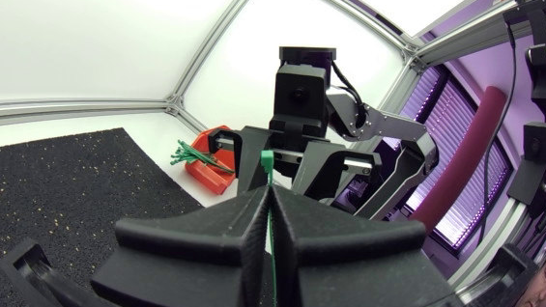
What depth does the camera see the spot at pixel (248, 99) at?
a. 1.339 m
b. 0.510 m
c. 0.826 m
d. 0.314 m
c
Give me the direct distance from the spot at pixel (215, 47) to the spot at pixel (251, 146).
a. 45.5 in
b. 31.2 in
b
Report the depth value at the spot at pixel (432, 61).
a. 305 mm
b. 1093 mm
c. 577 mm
c
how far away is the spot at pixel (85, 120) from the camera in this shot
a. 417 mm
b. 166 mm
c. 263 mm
a
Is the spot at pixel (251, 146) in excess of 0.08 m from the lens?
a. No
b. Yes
b
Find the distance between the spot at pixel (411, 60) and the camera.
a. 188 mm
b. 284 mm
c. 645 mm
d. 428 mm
c
